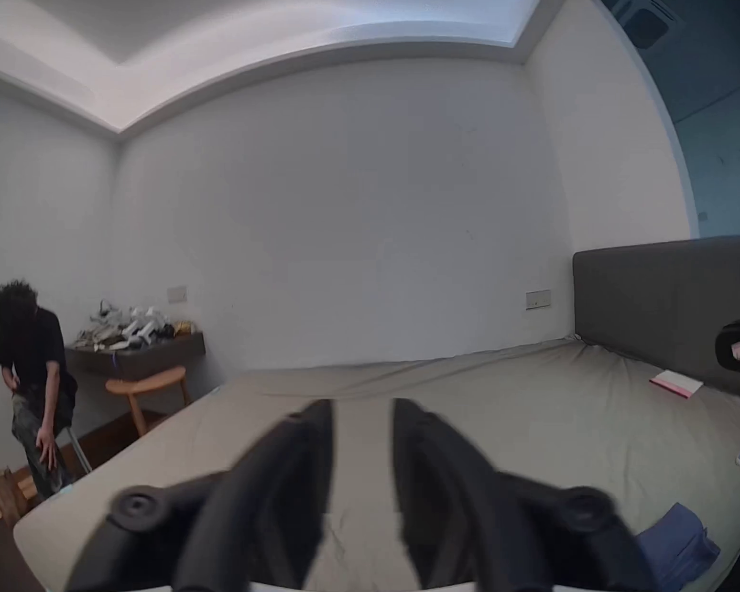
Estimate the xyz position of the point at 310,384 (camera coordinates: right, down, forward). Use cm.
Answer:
(-27.7, 42.0, 121.7)

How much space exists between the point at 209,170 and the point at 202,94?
2.046ft

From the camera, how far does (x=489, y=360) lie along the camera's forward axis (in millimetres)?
1259

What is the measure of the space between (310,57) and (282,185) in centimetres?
88.1

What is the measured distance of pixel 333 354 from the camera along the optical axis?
4.768 feet

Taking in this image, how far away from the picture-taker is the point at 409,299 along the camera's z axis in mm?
1410

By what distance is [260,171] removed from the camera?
4.606 ft

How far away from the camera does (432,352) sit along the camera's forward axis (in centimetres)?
142.3

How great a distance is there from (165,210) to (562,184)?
259.9 cm

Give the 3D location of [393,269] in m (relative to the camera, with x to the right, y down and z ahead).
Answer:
(0.121, -0.136, 1.403)

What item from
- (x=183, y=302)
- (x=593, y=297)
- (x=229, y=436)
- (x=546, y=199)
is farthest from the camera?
(x=183, y=302)

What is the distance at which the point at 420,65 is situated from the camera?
4.255 ft

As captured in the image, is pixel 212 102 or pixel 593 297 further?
pixel 212 102

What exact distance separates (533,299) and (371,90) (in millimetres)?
1558

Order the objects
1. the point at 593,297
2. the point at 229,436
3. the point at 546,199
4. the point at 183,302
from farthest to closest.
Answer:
the point at 183,302, the point at 546,199, the point at 593,297, the point at 229,436

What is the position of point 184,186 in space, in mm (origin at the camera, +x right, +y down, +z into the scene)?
(-1240, -726, 1437)

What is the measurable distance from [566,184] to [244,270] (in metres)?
1.990

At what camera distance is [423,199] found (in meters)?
1.367

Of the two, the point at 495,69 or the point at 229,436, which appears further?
the point at 495,69

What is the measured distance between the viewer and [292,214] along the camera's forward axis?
141.1 centimetres

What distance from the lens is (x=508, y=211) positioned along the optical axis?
1.343m

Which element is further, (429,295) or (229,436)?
(429,295)

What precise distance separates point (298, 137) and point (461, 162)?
953 millimetres
